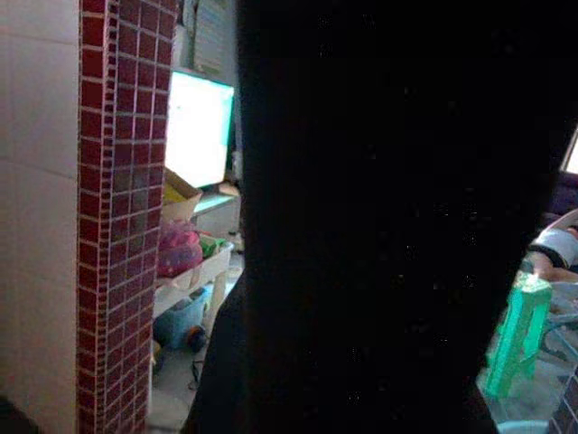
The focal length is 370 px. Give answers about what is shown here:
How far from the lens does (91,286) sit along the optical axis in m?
0.723

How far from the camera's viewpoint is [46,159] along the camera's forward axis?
0.725m

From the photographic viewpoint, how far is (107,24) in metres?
0.605

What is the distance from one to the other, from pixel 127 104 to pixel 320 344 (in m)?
0.731

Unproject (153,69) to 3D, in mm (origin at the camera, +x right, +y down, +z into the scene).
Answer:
(-270, -284, 724)

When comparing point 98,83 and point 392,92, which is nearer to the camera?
point 392,92

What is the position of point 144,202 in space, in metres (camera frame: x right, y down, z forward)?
(-0.309, -0.023, 0.783)

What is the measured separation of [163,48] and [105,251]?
1.378 ft

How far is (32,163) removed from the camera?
743mm

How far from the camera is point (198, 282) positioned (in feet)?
3.789

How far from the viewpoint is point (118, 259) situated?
741mm

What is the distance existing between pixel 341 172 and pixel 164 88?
2.643 ft

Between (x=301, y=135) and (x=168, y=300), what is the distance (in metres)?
1.058

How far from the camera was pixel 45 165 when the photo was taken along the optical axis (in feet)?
2.393

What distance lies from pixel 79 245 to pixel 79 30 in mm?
391

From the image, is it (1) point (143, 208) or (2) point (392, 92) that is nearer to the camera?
(2) point (392, 92)

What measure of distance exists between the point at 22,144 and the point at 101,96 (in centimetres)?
25.2

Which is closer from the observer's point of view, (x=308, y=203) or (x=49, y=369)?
(x=308, y=203)

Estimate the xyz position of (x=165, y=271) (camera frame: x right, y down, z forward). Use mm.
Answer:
(-347, 166, 1028)

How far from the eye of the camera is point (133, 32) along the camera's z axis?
0.657m

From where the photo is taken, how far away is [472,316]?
5.5 cm

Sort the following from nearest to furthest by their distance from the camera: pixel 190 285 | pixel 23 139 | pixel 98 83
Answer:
pixel 98 83 < pixel 23 139 < pixel 190 285

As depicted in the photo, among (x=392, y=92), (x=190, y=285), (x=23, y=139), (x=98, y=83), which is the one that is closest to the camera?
(x=392, y=92)
